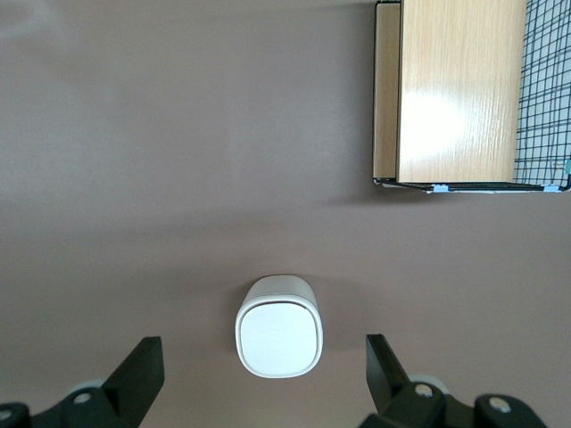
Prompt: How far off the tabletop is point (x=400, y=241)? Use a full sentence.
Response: Relative to the tabletop, the height of point (x=400, y=241) is 0.0 in.

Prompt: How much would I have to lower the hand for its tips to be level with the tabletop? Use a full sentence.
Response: The tool tip's height over the tabletop is 18.5 in.

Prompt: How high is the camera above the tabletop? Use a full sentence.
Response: The camera is 24.3 in above the tabletop.

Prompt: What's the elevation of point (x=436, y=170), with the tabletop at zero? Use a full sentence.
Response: Point (x=436, y=170) is 5.8 in above the tabletop.

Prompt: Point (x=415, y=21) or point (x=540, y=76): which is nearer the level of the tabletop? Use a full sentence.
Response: Of point (x=415, y=21) and point (x=540, y=76), point (x=415, y=21) is lower.

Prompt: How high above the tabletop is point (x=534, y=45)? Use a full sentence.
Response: Relative to the tabletop, the height of point (x=534, y=45) is 6.3 in.

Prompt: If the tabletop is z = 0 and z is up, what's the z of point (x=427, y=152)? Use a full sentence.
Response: Relative to the tabletop, the height of point (x=427, y=152) is 5.8 in.

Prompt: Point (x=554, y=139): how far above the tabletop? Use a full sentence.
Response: Relative to the tabletop, the height of point (x=554, y=139) is 8.2 in.

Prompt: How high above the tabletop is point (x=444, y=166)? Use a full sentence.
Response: Relative to the tabletop, the height of point (x=444, y=166) is 5.8 in.

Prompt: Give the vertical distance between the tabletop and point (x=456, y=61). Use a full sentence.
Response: Point (x=456, y=61) is 5.8 in above the tabletop.

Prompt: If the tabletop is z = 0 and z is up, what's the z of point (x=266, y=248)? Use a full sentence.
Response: Point (x=266, y=248) is 0.0 in above the tabletop.

